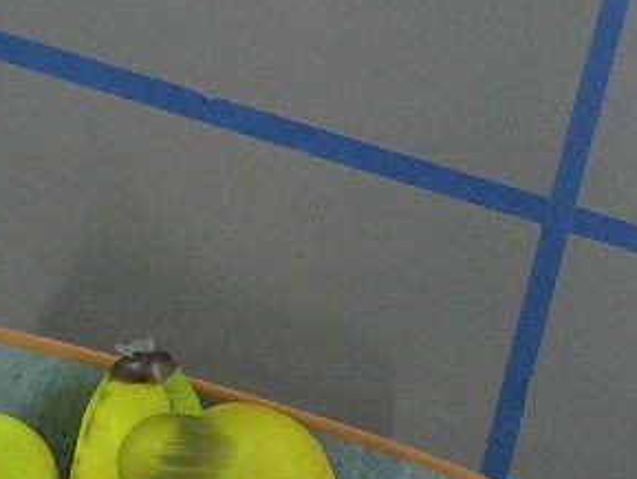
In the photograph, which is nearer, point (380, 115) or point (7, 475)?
point (7, 475)

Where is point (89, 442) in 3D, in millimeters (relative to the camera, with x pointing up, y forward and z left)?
(-53, 270, 59)

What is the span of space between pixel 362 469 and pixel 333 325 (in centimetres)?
7.4

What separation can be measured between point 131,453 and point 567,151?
212 mm

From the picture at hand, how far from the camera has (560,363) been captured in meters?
0.366

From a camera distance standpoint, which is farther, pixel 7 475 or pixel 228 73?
pixel 228 73

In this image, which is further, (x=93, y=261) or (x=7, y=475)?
(x=93, y=261)

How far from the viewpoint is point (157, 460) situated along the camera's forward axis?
23.2 cm

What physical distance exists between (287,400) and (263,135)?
3.72 inches

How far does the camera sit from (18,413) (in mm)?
303

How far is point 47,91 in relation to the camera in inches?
14.44

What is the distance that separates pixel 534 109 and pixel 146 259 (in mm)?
151

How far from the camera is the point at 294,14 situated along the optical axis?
0.375 meters

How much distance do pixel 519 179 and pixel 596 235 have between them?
3.5 cm

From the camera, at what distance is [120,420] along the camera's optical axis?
268 mm

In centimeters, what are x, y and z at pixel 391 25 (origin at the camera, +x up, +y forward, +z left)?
(7.9, 37.7, -2.7)

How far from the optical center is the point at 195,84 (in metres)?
0.370

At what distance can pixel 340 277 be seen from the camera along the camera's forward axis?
36.5 cm

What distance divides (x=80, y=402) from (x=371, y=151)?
0.138 metres

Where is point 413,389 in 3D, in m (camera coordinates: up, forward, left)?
(-0.053, 0.362, -0.034)

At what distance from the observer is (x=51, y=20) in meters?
0.370
